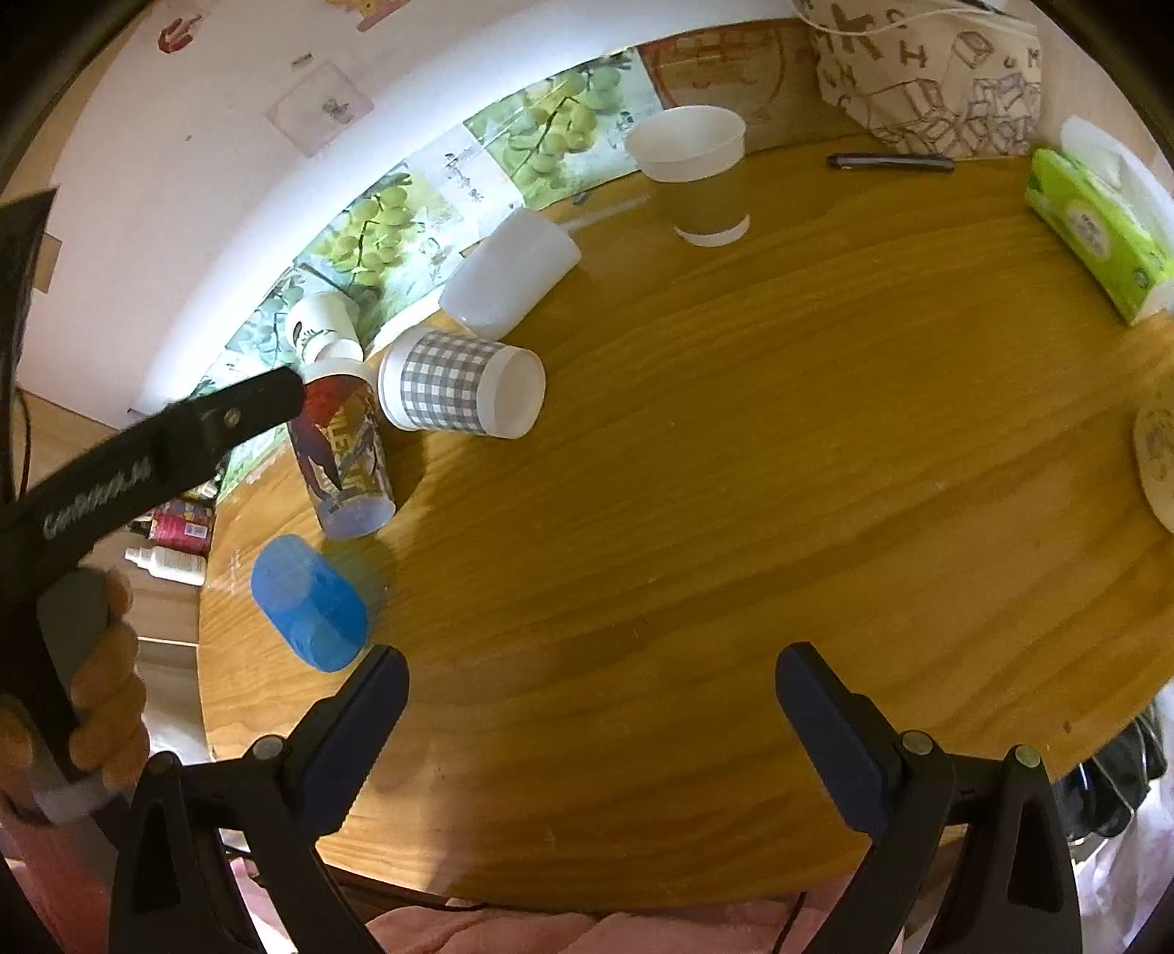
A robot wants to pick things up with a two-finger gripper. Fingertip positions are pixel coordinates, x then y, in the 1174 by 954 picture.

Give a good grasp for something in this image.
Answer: [[435, 445], [486, 332]]

